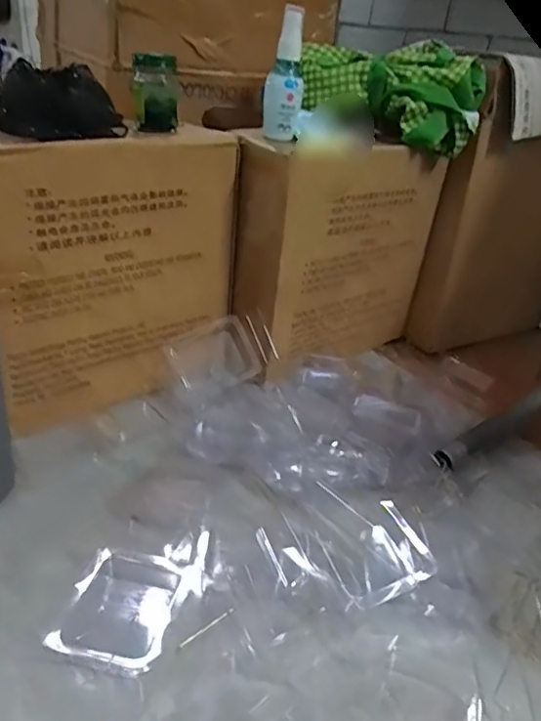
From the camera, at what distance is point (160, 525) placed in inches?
18.93

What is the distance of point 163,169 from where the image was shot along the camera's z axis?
22.12 inches

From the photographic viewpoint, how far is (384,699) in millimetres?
374

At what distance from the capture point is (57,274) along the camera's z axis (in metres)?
0.53

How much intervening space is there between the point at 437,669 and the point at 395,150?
1.699 feet

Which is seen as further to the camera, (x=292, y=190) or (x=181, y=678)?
(x=292, y=190)

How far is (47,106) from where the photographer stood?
0.49 m

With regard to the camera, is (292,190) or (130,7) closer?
(292,190)

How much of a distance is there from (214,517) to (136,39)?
573mm

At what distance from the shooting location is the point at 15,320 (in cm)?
52.3

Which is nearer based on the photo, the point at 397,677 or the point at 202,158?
the point at 397,677

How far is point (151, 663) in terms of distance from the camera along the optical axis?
1.234 feet

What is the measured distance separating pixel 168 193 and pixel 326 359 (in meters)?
0.29

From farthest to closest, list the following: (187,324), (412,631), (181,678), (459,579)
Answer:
1. (187,324)
2. (459,579)
3. (412,631)
4. (181,678)

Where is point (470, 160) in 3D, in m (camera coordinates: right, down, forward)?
(0.250, -0.250, 0.721)

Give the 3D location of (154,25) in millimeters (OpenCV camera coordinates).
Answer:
(-141, -407, 701)

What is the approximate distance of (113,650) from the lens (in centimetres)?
38.5

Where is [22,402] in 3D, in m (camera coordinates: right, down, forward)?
(-0.244, 0.042, 0.568)

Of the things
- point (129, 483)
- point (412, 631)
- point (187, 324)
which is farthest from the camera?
point (187, 324)

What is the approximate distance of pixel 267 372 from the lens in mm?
661

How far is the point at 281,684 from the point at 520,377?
560 millimetres

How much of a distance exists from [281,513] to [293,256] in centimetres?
27.4

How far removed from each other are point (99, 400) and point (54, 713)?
1.035 ft
